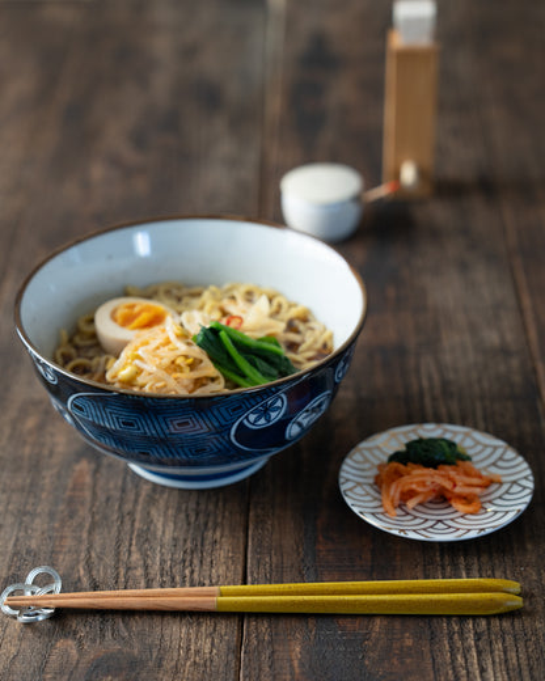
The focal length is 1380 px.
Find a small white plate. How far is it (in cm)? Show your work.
Position in the image: (439, 510)
Edge pixels: (339, 481), (532, 489)
Span in pixels = sqrt((532 - 339)^2 + (489 - 481)^2) = 193 px
Physical span: about 9.3 cm
Distance from the camera = focal length * physical span / span in pixels = 1380 * 9.3 / 193 = 66.5 cm
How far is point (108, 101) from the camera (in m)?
1.099
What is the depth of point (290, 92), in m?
1.100
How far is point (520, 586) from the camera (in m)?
0.626
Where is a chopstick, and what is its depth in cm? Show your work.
Position in the image: (304, 599)
Edge pixels: (5, 603), (520, 599)
Span in pixels = sqrt((520 - 5)^2 + (603 - 599)^2) = 515 px
Physical span: about 23.0 cm
Distance from the camera = focal length * physical span / span in pixels = 1380 * 23.0 / 515 = 61.6 cm
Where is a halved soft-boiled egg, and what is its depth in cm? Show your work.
Position in the image: (127, 320)
Edge pixels: (97, 333), (165, 305)
Span in pixels = sqrt((165 - 97)^2 + (333 - 305)^2) = 74 px
Physical span: about 3.9 cm
Distance from the camera = focal length * physical span / span in pixels = 1380 * 3.9 / 74 = 72.7 cm
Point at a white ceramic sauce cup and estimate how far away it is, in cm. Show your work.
Position in the image: (322, 201)
Edge pixels: (281, 189), (362, 211)
Span in pixels = sqrt((362 - 281)^2 + (211 - 189)^2) = 84 px
Physical span: about 5.5 cm
Distance from the camera = focal length * physical span / span in pixels = 1380 * 5.5 / 84 = 90.4 cm
